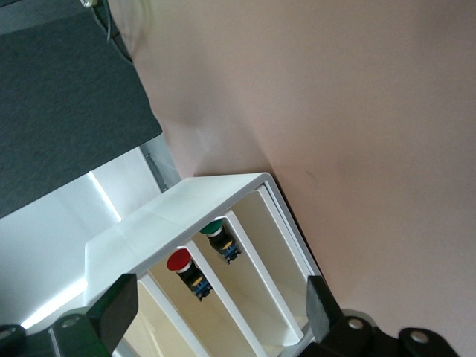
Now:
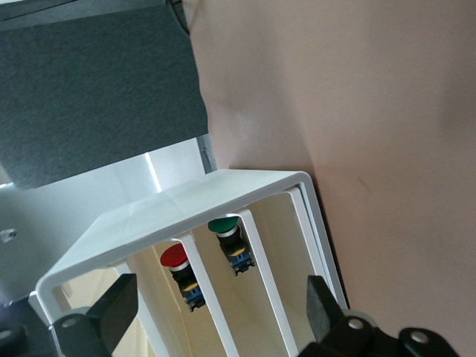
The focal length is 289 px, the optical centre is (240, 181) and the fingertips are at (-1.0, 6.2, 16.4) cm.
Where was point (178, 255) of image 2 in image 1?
[182, 259]
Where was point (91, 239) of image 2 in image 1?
[101, 265]
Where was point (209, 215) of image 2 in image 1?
[204, 221]
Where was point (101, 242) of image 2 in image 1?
[117, 263]
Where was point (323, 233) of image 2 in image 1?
[290, 218]
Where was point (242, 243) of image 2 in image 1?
[229, 237]
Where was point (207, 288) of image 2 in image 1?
[214, 280]
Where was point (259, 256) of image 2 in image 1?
[247, 245]
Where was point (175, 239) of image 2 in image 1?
[181, 246]
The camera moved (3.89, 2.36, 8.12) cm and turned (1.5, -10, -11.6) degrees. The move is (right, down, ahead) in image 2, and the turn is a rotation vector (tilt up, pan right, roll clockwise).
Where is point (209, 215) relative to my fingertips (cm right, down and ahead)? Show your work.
In image 1: (204, 221)
Lens distortion: small
Corrected for the turn = (204, 221) rotated by (-1.5, 10, 11.6) degrees = (246, 225)
Disparity in x = 246 − 209 = 37 px
Pixels from centre = 246 − 240 = 6 px
Depth = (focal length × move right − pixels from centre × move ahead) ÷ disparity = (289 × 3.89 − 6 × 8.12) ÷ 37 = (1124.21 − 48.72) ÷ 37 = 1075.49 ÷ 37 = 29.1 cm
Right of the camera = (x − centre x) × depth ÷ focal length = (209 − 240) × 29.1 ÷ 289 = -3.1 cm
Down from the camera = (y − centre y) × depth ÷ focal length = (215 − 181) × 29.1 ÷ 289 = 3.4 cm
From the fingertips = (right, down, depth) − fingertips = (-3.1, 3.4, 29.1) − (-1.0, 6.2, 16.4) = (-2.1, -2.8, 12.7) cm
Is that point where the fingertips would close? no
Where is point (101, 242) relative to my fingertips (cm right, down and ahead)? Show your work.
In image 1: (117, 263)
Lens distortion: small
Corrected for the turn = (117, 263) rotated by (-1.5, 10, 11.6) degrees = (158, 246)
Disparity in x = 158 − 101 = 57 px
Pixels from centre = 158 − 240 = -82 px
Depth = (focal length × move right − pixels from centre × move ahead) ÷ disparity = (289 × 3.89 − (-82) × 8.12) ÷ 57 = (1124.21 − (-665.84)) ÷ 57 = 1790.05 ÷ 57 = 31.4 cm
Right of the camera = (x − centre x) × depth ÷ focal length = (101 − 240) × 31.4 ÷ 289 = -15.1 cm
Down from the camera = (y − centre y) × depth ÷ focal length = (242 − 181) × 31.4 ÷ 289 = 6.6 cm
From the fingertips = (right, down, depth) − fingertips = (-15.1, 6.6, 31.4) − (-1.0, 6.2, 16.4) = (-14.1, 0.4, 15.0) cm
Is that point where the fingertips would close? no
